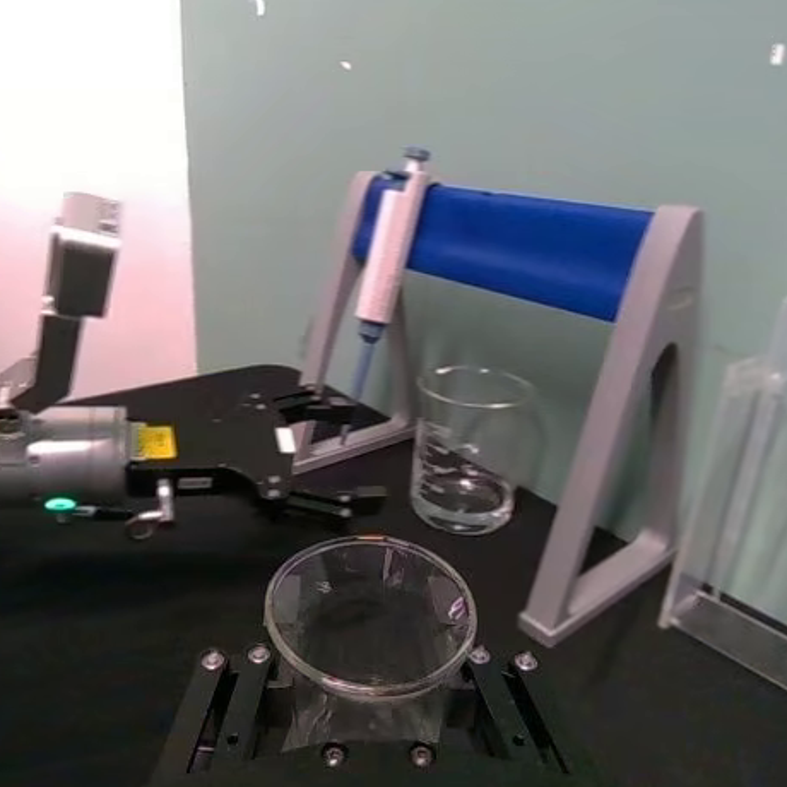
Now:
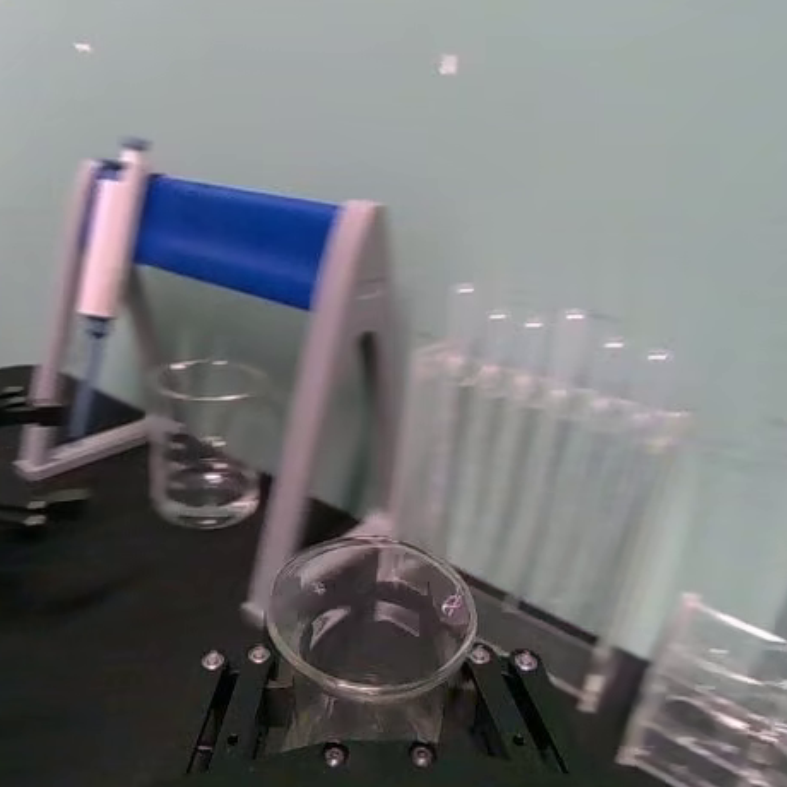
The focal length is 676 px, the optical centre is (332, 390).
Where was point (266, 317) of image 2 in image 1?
[526, 325]
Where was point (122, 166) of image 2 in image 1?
[406, 177]
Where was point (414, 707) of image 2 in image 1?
on the gripper
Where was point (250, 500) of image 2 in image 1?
[504, 511]
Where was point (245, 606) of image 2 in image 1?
[522, 615]
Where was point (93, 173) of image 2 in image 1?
[371, 184]
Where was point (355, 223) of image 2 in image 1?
[671, 229]
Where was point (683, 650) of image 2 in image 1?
out of view
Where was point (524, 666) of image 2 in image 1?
on the gripper
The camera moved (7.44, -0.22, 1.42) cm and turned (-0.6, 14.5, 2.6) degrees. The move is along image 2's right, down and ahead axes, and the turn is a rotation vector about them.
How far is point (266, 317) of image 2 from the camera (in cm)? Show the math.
Same point in image 1: (526, 325)
Lens distortion: small
Corrected for the turn = (526, 325) rotated by (0.6, -14.5, -2.6) degrees = (347, 316)
Parallax in x = 347 − 266 = 81 px
Pixels from centre = 347 − 332 = 15 px
Depth = (focal length × move right − pixels from centre × move ahead) / parallax = (676 × 7.44 − 15 × 1.42) / 81 = (5029.44 − 21.3) / 81 = 5008.14 / 81 = 61.8 cm
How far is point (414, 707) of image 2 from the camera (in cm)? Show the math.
Same point in image 1: it moves with the camera, so can't triangulate
Depth ≈ 13.3 cm
